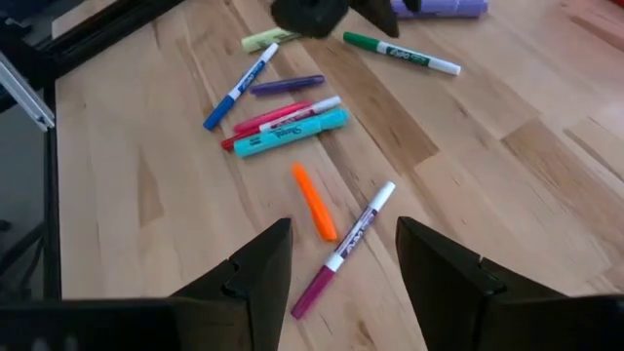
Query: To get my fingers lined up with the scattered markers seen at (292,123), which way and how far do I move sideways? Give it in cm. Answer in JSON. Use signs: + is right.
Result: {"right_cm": -4}
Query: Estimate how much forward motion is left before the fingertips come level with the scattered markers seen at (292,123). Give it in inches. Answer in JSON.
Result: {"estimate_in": 9}
